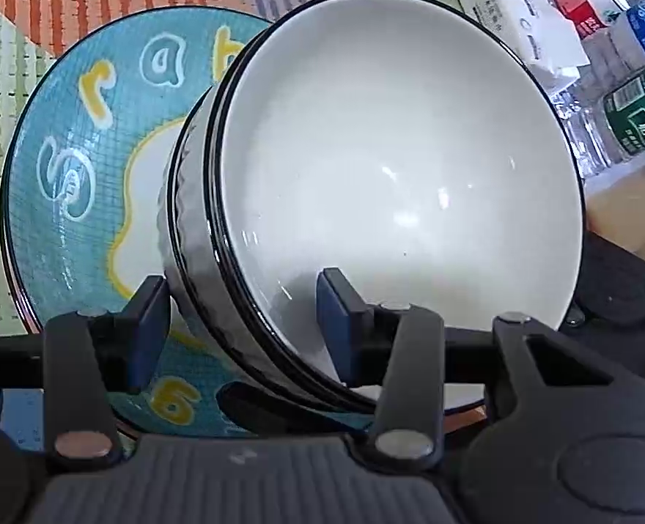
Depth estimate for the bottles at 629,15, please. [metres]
Close to 0.406 metres.
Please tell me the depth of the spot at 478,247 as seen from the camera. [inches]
Somewhere near 7.0 inches.
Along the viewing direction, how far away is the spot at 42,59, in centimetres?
About 22.1 centimetres.
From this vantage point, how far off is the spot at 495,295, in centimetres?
Close to 17.1 centimetres.
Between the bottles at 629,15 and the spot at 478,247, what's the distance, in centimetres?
Roughly 38.7 centimetres.
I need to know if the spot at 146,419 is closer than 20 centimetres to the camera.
Yes.
